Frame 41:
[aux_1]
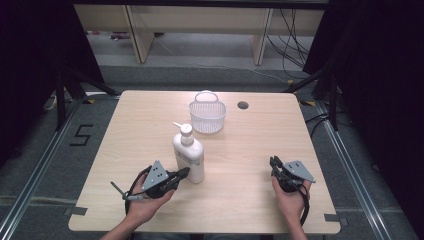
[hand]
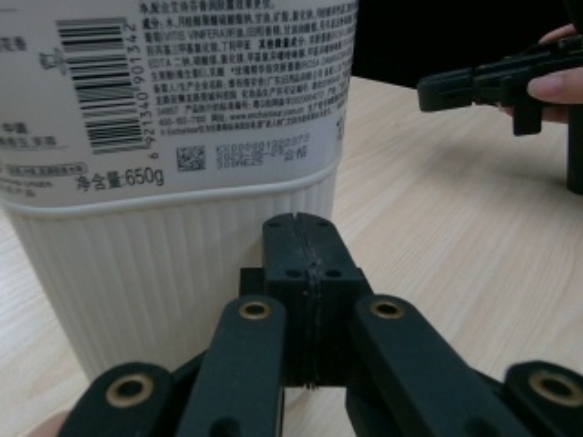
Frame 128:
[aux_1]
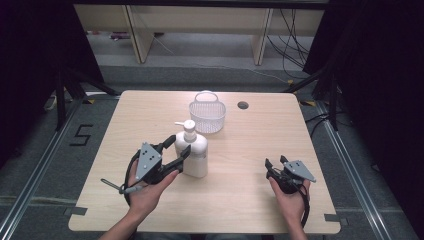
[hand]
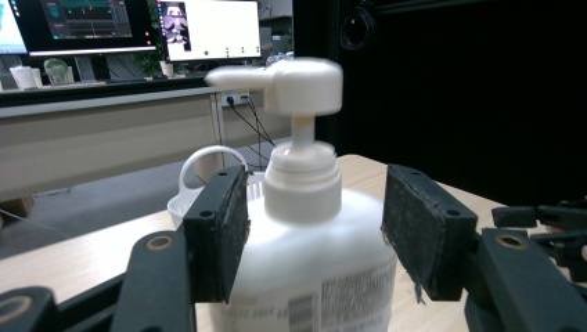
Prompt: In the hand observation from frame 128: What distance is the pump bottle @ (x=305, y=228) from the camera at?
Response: Approximately 13.9 cm

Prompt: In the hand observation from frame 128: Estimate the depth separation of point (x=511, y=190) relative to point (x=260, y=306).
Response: Approximately 94.4 cm

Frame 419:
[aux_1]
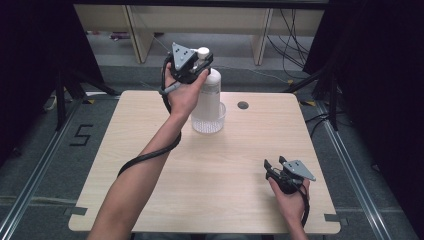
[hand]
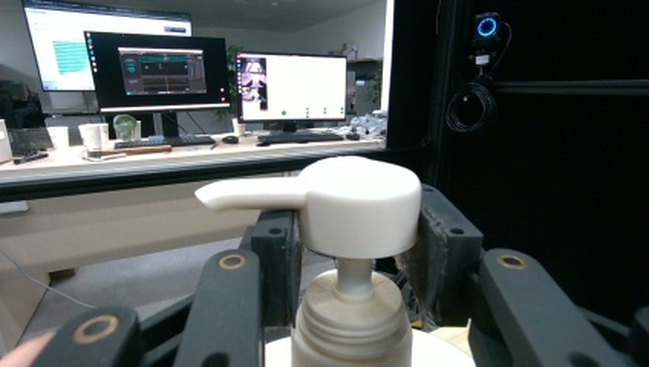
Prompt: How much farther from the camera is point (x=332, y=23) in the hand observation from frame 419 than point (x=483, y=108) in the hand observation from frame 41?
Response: 498.1 cm

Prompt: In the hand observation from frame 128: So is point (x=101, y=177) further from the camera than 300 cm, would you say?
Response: No

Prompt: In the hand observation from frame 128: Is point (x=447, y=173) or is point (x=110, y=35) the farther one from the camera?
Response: Point (x=110, y=35)

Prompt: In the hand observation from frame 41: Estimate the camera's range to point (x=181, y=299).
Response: Approximately 12.1 cm

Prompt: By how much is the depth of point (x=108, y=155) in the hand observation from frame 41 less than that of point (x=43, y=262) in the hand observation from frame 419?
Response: 114.4 cm

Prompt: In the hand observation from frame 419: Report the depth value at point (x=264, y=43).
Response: Approximately 536.2 cm

